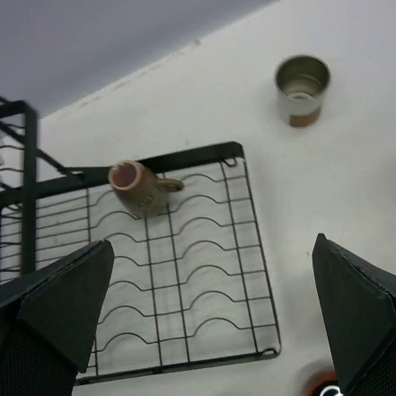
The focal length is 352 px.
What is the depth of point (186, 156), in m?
0.507
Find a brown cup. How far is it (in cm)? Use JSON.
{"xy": [137, 186], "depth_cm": 44.3}
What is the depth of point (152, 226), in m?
0.515
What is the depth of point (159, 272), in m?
0.493
